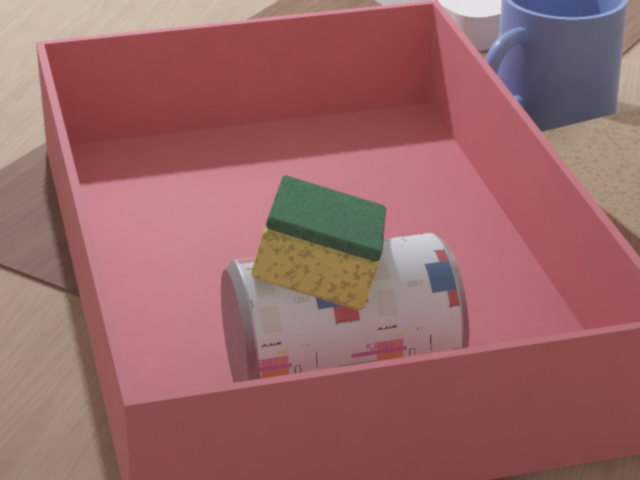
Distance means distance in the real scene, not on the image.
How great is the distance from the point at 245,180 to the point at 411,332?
256mm

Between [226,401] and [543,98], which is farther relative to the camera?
[543,98]

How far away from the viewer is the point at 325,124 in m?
1.07

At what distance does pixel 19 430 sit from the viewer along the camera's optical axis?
2.636 ft

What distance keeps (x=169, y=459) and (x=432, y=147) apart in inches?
15.22

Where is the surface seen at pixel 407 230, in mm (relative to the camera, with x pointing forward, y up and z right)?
(954, 6, 51)

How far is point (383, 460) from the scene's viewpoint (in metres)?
0.74

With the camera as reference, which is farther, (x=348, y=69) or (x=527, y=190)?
(x=348, y=69)

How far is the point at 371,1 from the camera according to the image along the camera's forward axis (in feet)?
4.09

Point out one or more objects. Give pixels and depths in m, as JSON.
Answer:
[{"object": "mug", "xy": [561, 58], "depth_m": 1.025}]

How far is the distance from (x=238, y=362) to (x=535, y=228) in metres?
0.21

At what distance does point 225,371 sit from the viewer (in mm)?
836

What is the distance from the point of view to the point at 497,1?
123.8 cm

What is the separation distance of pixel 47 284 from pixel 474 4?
1.524ft

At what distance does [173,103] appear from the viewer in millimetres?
1047

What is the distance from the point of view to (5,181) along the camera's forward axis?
3.315 ft

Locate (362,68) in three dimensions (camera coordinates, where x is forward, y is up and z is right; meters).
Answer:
(1.068, 0.112, 0.028)

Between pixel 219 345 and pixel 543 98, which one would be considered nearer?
pixel 219 345
